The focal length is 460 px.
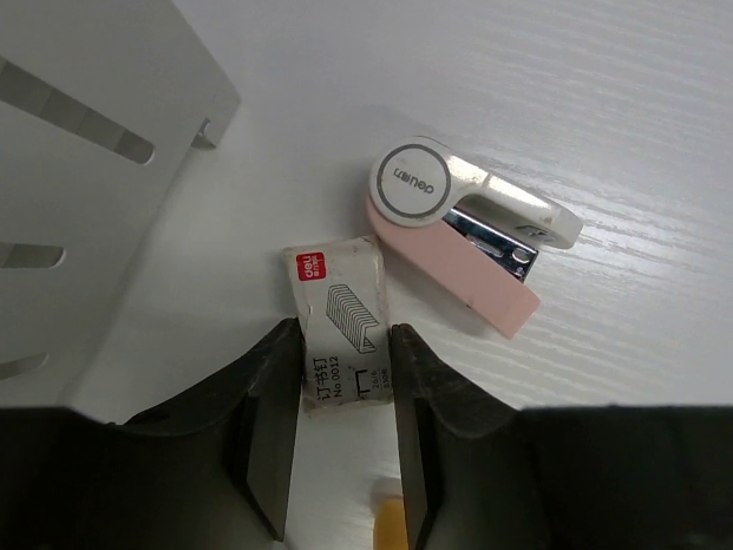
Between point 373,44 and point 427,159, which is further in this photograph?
point 373,44

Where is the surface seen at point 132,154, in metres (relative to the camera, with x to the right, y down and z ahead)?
(-0.058, -0.030, 0.114)

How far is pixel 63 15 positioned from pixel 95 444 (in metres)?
0.071

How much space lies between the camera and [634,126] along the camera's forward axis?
15.6cm

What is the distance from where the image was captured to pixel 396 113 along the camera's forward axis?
156mm

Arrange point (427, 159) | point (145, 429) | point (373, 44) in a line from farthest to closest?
point (373, 44), point (427, 159), point (145, 429)

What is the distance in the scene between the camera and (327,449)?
0.516 feet

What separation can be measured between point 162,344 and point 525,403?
4.96 inches

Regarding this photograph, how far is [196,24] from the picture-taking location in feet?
0.509

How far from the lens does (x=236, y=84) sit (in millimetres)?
155

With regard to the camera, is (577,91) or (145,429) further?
(577,91)

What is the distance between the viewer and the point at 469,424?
0.224ft

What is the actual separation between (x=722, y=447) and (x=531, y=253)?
4.36 inches

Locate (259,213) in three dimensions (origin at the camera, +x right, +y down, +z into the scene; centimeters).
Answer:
(-3.6, -2.1, 15.6)

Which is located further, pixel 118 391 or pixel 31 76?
pixel 118 391

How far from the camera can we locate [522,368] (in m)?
0.157

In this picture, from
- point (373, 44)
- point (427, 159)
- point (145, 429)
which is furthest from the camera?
point (373, 44)

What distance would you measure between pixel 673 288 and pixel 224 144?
160mm

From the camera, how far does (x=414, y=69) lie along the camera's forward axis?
0.155 m

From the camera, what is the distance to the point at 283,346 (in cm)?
12.0

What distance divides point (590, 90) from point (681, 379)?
0.340ft

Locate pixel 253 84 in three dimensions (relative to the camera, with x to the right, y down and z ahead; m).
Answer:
(-0.038, -0.064, 0.156)

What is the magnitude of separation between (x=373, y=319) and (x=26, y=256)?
88mm
